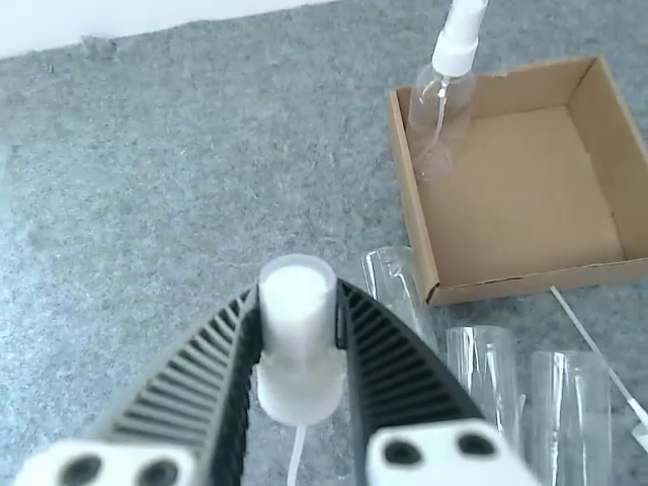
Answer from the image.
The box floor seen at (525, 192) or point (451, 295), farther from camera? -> The box floor seen at (525, 192)
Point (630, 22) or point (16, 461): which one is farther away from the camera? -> Point (630, 22)
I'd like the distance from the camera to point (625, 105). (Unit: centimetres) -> 32.1 cm
